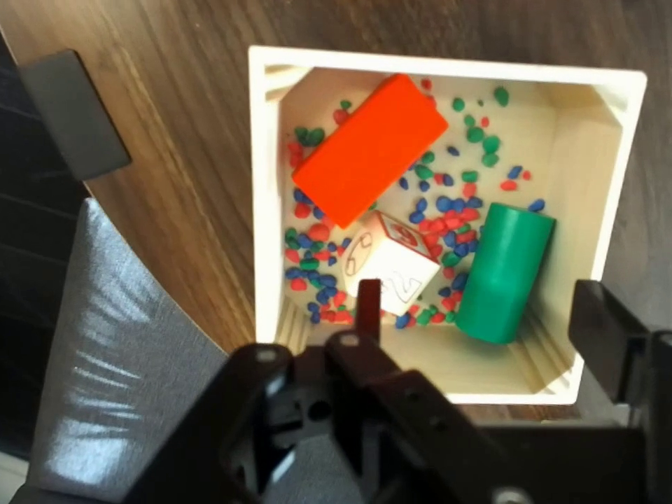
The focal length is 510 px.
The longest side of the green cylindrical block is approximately 6 centimeters.
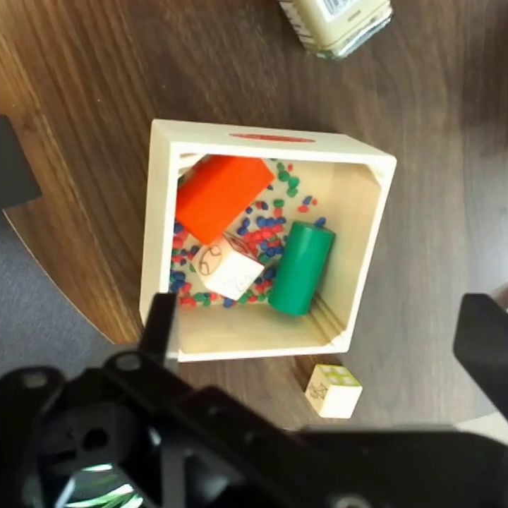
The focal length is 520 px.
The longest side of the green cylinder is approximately 6 centimeters.
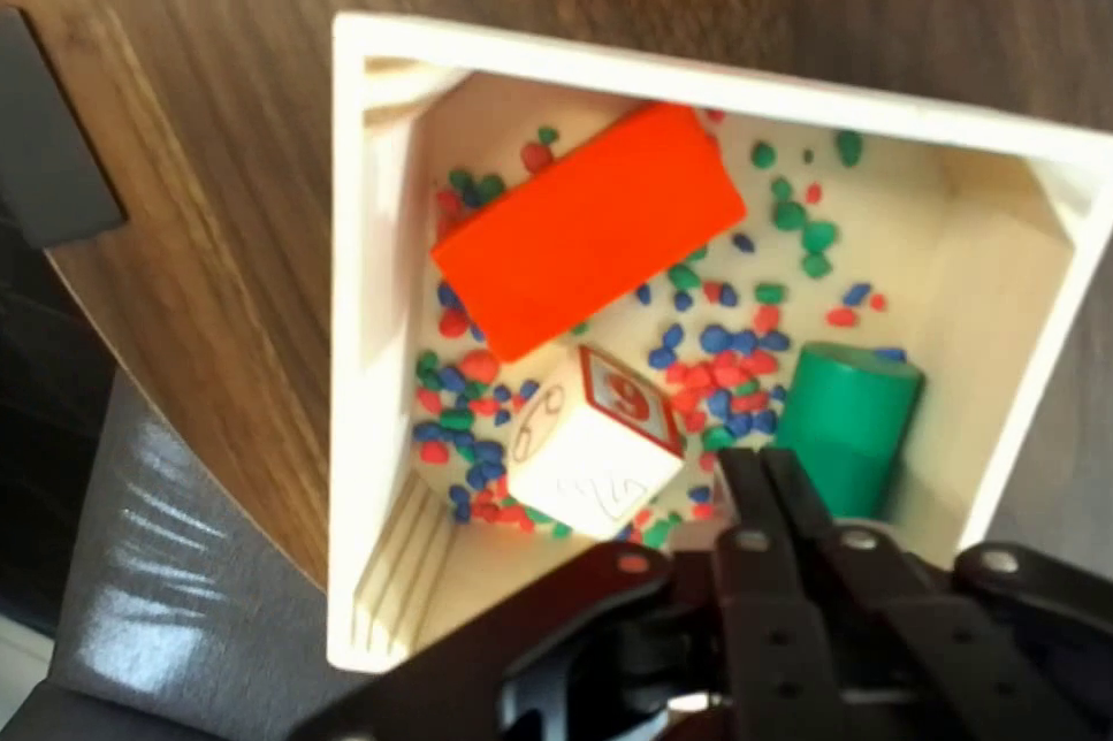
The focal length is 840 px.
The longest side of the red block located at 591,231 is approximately 6 centimeters.
